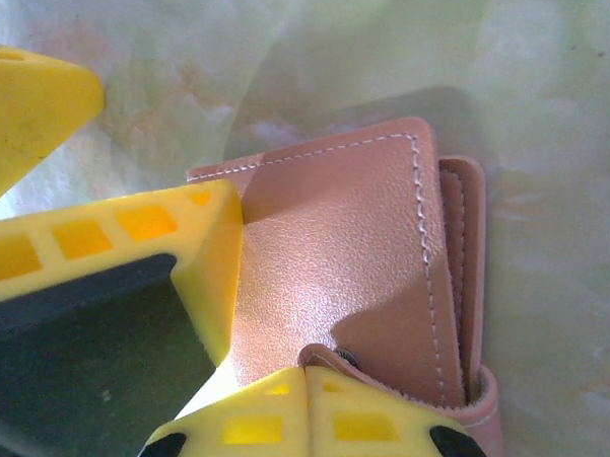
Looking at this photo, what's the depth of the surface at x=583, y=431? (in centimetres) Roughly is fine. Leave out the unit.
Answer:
7
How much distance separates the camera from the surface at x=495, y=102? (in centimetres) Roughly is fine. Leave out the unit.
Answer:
7
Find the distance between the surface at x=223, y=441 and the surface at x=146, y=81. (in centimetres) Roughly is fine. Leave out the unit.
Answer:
12
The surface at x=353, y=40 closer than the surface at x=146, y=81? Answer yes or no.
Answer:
Yes.
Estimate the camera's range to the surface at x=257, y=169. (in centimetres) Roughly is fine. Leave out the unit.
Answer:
10
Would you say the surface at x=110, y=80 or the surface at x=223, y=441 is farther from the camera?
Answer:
surface at x=110, y=80
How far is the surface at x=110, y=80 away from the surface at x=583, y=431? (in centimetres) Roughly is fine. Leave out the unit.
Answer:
18
